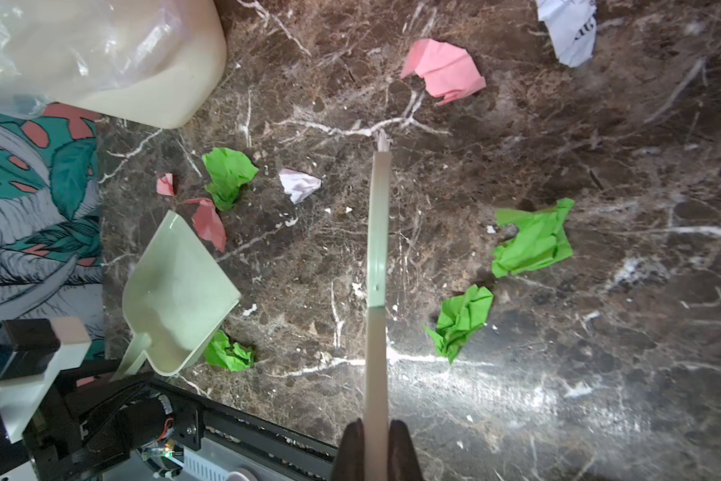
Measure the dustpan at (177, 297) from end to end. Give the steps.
True size ≈ 15.4 cm
Edges: (132, 374), (206, 250)
Size in the image = √((206 − 132)² + (374 − 250)²) = 144 px
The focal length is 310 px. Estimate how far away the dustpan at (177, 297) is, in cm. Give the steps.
Distance = focal length × true size ÷ size in the image = 310 × 15.4 ÷ 144 = 33.2 cm
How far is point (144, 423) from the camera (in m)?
0.469
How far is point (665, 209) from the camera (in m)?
0.206
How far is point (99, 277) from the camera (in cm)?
69.8
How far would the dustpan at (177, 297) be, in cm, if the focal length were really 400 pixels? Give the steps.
Distance = focal length × true size ÷ size in the image = 400 × 15.4 ÷ 144 = 42.8 cm
